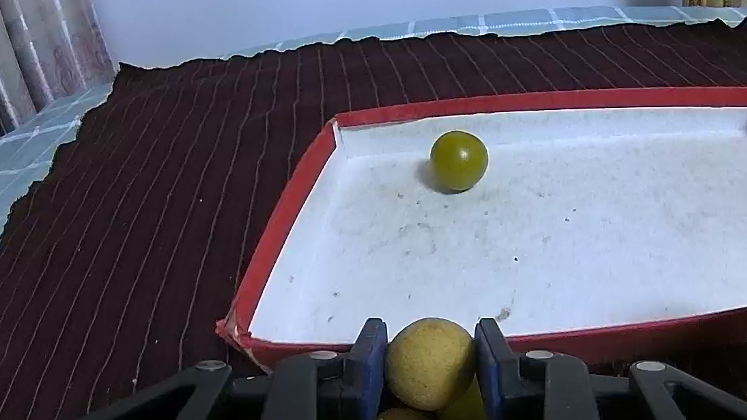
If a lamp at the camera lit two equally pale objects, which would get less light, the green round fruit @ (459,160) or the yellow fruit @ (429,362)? the green round fruit
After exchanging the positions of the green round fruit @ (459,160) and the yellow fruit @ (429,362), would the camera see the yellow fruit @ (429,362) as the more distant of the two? yes
